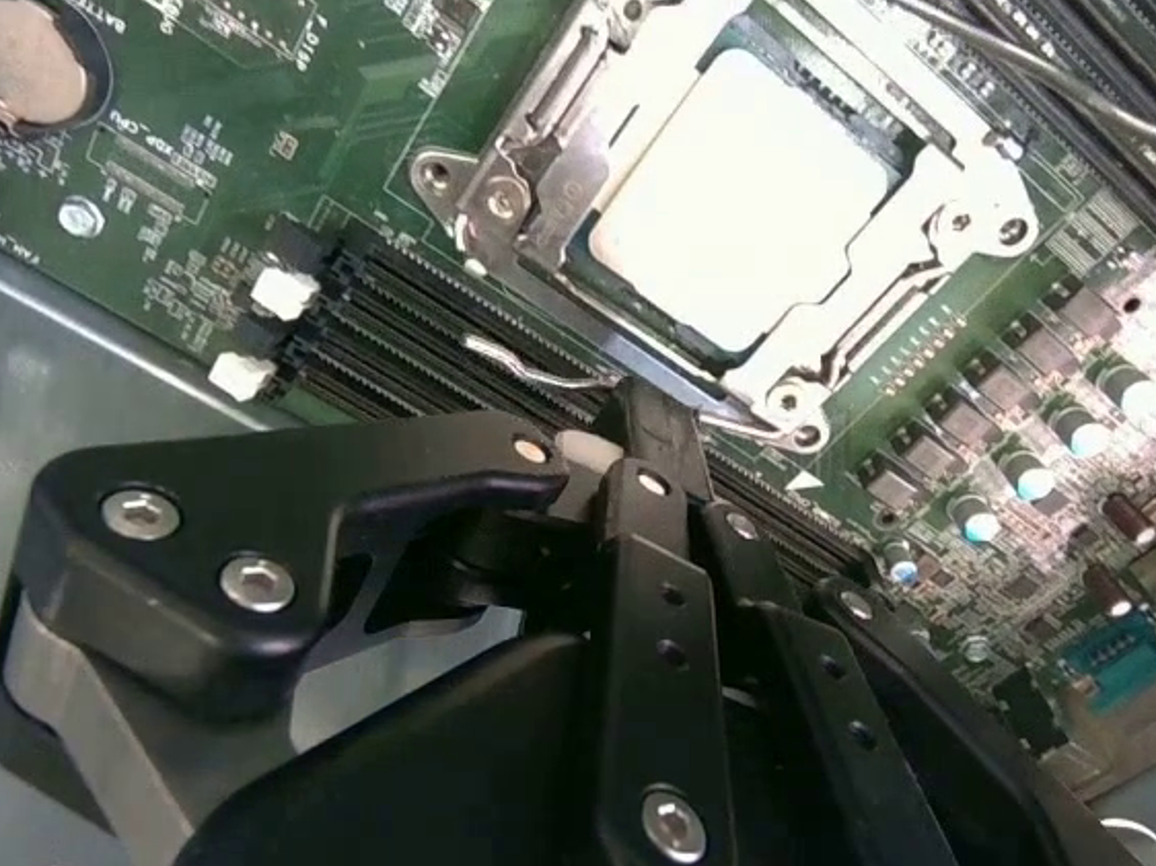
### width of the cpu in cm?
4.4 cm

### Please report the distance between the lens and the green board. (Unit: cm)
15.6 cm

### How far is the cpu from where the picture was taken in cm?
14.5 cm

